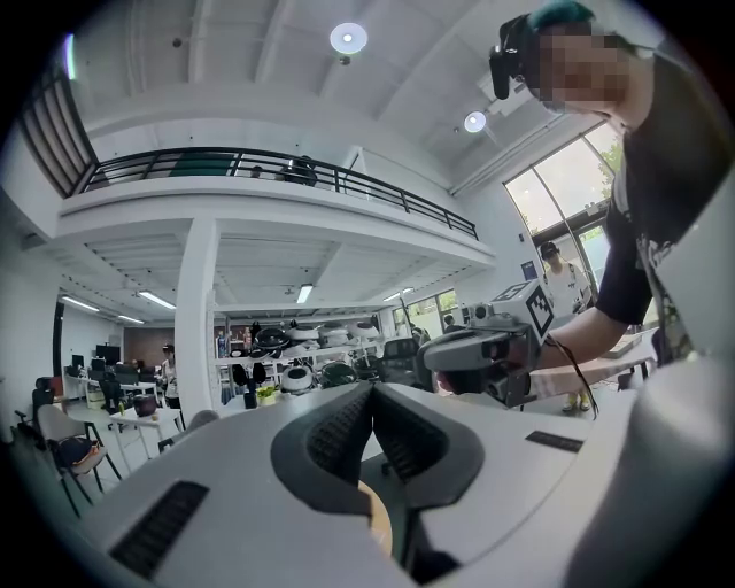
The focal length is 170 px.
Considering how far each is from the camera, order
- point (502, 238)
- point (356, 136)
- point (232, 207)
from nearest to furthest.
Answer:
point (232, 207) < point (356, 136) < point (502, 238)

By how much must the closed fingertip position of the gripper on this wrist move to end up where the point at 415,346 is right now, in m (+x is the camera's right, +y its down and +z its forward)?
(0.413, 0.418, 1.469)

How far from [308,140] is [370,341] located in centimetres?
423.4

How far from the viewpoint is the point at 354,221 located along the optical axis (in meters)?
1.873

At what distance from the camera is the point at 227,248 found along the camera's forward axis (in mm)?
1945

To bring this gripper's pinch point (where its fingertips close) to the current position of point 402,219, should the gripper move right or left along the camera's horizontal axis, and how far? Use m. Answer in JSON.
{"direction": "right", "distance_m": 0.416}

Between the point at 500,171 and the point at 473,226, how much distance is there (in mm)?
1653

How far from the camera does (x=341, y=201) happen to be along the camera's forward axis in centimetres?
175.5

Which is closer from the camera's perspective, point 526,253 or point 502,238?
point 526,253

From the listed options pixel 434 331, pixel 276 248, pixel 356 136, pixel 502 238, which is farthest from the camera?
pixel 434 331

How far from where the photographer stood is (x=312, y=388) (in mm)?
1477

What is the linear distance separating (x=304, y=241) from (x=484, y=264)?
3.629 metres

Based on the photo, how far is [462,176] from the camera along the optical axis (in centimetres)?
387.3

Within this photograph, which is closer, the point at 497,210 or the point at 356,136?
the point at 356,136

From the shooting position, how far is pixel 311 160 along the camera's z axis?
2025mm

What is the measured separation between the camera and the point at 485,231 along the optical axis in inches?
148.83

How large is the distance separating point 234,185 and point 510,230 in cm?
498.4

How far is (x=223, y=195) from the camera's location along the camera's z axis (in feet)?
3.974

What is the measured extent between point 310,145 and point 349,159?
0.930m

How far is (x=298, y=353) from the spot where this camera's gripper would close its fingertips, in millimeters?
1436

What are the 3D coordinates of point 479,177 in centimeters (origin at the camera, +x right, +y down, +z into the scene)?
(276.3, -303.1, 347.6)

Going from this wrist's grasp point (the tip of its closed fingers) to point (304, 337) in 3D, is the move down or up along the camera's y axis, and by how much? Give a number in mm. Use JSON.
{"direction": "down", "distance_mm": 312}

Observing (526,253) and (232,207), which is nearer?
(232,207)

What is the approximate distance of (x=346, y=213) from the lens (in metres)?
1.842

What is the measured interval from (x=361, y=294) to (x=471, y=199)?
4189mm

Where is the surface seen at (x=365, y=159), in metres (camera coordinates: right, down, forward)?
(-0.094, -2.708, 2.892)

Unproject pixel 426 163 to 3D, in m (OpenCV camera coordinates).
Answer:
(1.414, -3.361, 3.647)
